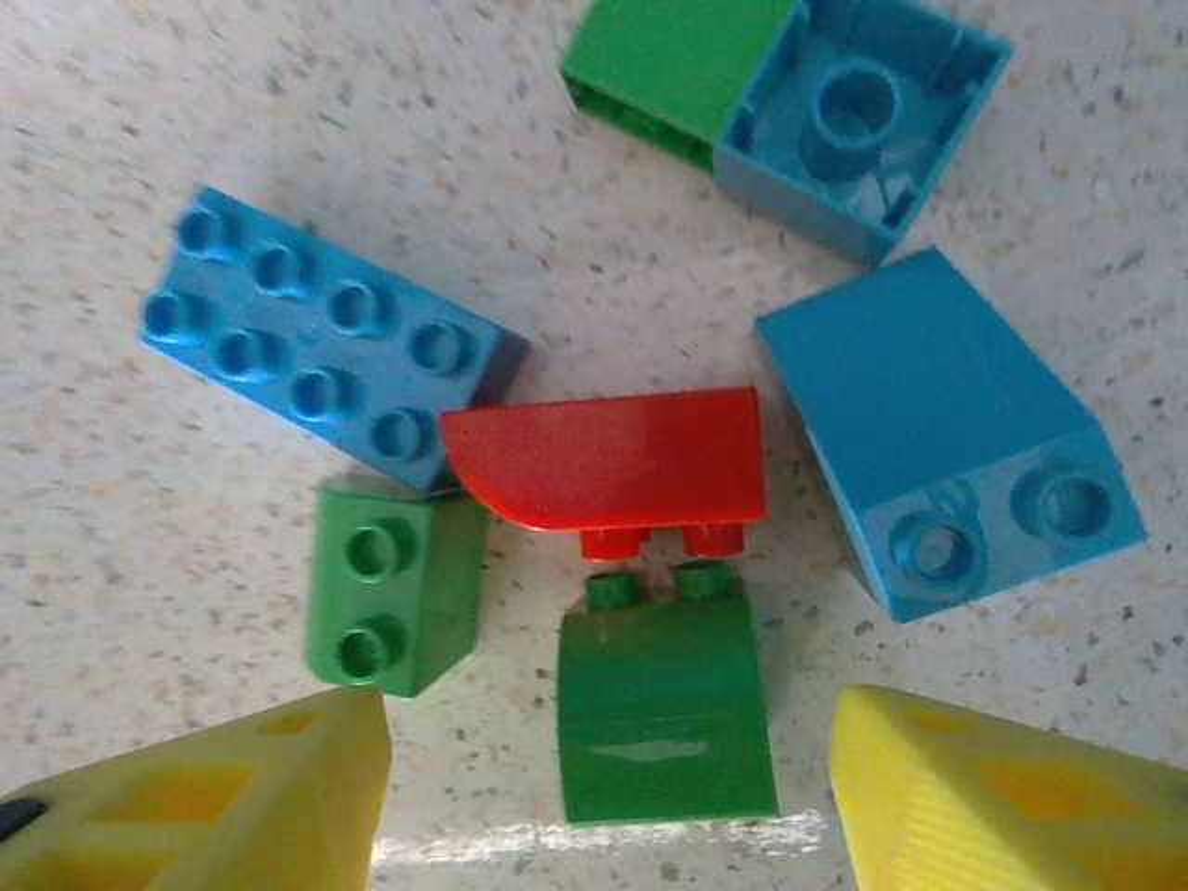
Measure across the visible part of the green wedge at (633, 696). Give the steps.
Physical span ≈ 3.1 cm
Opposite edges: (557, 702), (764, 686)
Apparent span = √((764 − 557)² + (702 − 686)²) = 208 px
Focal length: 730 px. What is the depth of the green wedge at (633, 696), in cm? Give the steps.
Distance from the camera = focal length × physical span / apparent span = 730 × 3.1 / 208 = 10.9 cm
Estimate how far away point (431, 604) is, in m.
0.119
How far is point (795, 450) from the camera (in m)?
0.131
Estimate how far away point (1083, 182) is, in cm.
12.2
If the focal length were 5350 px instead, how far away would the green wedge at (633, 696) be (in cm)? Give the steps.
Distance from the camera = focal length × physical span / apparent span = 5350 × 3.1 / 208 = 79.7 cm
